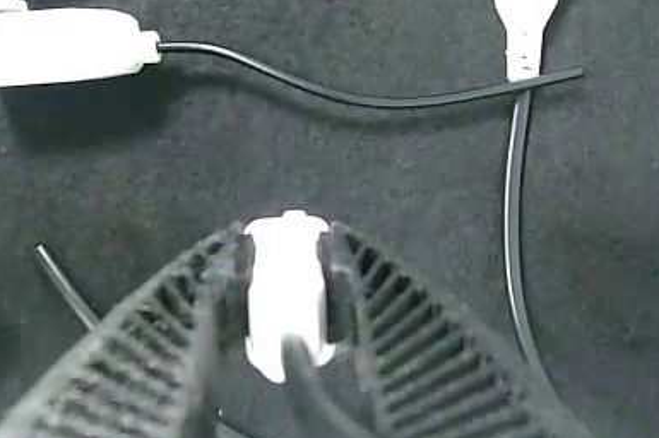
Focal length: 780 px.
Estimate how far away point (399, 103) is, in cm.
23.8
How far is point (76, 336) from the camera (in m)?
0.227
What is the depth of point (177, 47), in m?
0.245
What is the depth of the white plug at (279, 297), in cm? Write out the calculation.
Actual span ≈ 1.3 cm
Opposite edges: (246, 299), (325, 295)
Span in pixels = √((325 − 246)² + (299 − 295)²) = 79 px
Distance from the camera = focal length × actual span ÷ span in pixels = 780 × 1.3 ÷ 79 = 12.8 cm
